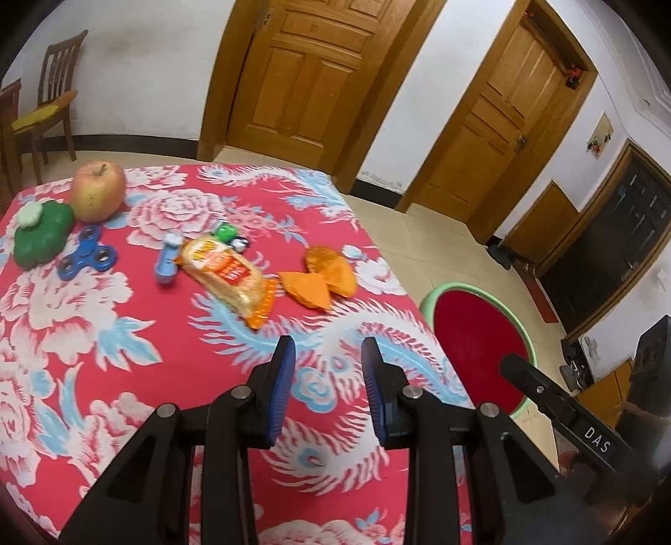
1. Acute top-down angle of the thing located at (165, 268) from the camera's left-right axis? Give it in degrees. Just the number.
76
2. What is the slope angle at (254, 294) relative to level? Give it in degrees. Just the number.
35
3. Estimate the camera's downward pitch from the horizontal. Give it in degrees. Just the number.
43
